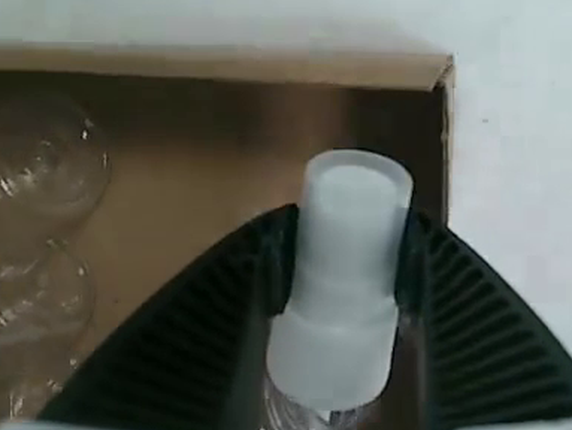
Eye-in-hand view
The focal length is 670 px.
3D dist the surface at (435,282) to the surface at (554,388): 3.1 cm.
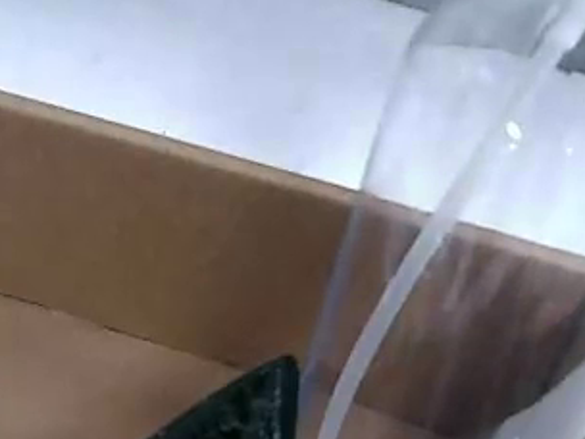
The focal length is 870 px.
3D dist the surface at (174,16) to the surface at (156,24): 0.8 cm.
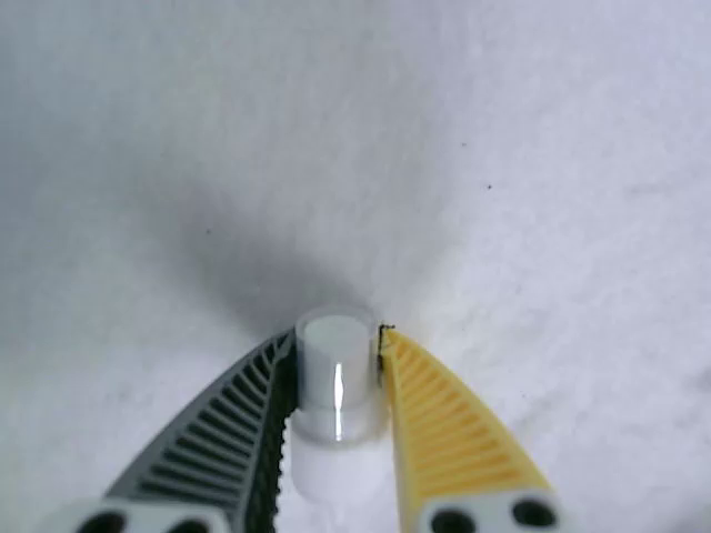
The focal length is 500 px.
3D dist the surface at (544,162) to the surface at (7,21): 12.3 cm.
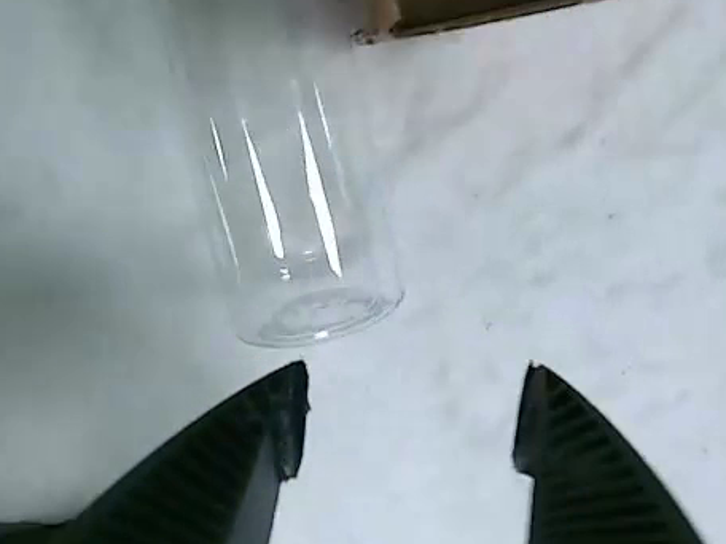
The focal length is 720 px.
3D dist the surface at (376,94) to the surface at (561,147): 5.2 cm.
